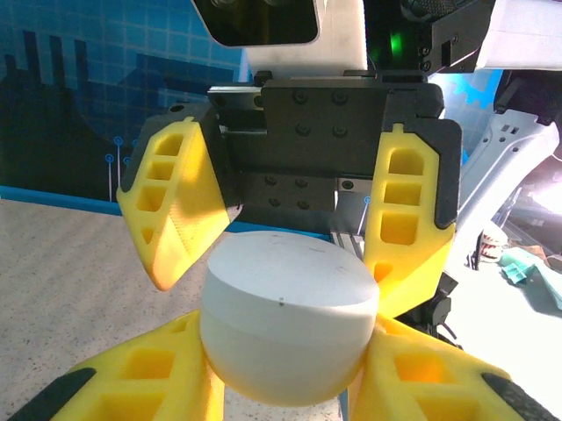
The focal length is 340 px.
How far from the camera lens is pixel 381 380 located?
59mm

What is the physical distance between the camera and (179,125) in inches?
5.38

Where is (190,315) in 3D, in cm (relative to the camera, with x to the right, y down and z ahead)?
(-2.2, 2.6, 8.4)

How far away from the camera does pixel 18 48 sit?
59.7 cm

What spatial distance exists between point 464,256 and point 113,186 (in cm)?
64.9

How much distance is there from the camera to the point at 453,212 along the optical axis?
9.8 centimetres

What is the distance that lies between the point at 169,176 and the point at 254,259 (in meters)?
0.069

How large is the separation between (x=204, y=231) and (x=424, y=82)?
0.347ft

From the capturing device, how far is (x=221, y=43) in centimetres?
12.6

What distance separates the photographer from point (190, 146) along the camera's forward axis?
0.429ft

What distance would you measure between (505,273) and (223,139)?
29.66 inches

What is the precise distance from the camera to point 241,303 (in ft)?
0.212

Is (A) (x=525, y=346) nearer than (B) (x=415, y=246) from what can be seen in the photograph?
No

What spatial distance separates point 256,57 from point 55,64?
0.635 meters

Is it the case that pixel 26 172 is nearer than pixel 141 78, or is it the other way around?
pixel 141 78

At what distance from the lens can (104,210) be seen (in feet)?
2.282

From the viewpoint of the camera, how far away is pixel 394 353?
0.067 m

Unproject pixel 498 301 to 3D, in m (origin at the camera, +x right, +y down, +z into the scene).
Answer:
(0.393, 0.165, 0.612)

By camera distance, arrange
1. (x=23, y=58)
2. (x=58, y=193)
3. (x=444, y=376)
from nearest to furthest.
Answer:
(x=444, y=376)
(x=23, y=58)
(x=58, y=193)

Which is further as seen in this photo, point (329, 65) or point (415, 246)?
point (329, 65)

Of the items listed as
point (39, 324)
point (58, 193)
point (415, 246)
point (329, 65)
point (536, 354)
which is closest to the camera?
point (415, 246)

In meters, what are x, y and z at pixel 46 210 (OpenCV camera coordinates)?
(-0.438, 0.002, 0.631)
